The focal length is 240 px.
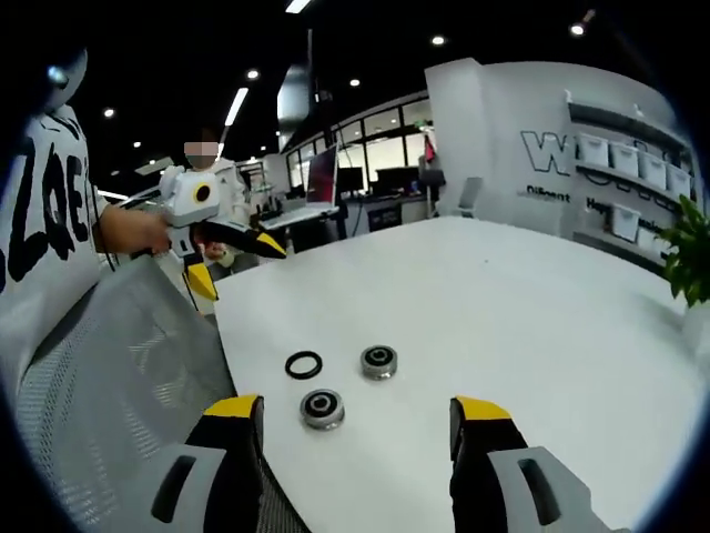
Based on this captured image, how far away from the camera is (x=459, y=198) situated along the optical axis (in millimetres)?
2160

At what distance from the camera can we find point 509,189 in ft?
5.917

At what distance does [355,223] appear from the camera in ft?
6.795

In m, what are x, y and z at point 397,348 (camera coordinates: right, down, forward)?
(0.051, 0.084, 0.290)

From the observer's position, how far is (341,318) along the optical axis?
1.198 feet

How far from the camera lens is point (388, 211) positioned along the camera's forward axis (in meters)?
2.211

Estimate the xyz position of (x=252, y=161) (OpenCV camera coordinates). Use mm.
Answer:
(-2226, -2553, 4132)

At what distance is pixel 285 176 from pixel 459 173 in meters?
3.864

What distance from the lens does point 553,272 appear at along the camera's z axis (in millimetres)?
443

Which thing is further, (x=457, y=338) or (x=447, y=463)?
(x=457, y=338)

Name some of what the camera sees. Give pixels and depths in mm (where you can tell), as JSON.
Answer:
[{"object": "wheels", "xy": [323, 408], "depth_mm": 193}, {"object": "ring", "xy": [302, 364]}]

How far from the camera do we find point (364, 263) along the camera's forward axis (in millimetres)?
579

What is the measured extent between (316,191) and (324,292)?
610 millimetres

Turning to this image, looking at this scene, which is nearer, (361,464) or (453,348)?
(361,464)

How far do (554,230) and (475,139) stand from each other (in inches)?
60.47

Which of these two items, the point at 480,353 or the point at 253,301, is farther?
the point at 253,301

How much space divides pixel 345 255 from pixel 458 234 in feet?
1.427

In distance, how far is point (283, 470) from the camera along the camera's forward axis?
14.7 cm
